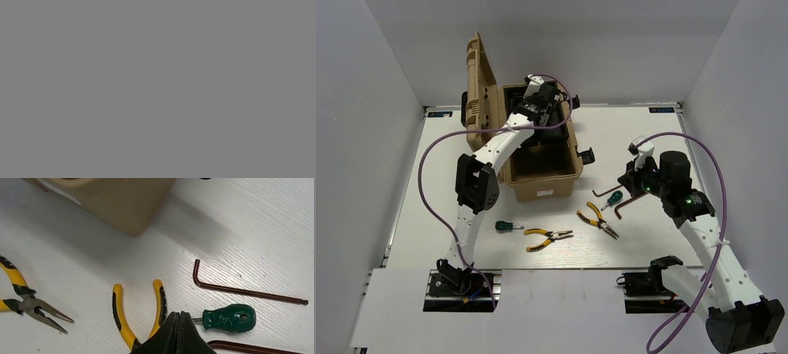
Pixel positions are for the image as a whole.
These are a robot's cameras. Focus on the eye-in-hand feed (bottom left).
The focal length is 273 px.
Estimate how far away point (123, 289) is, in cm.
35.0
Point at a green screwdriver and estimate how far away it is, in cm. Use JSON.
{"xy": [230, 318], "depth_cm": 30.8}
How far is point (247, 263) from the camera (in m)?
0.35
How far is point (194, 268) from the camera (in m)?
0.35
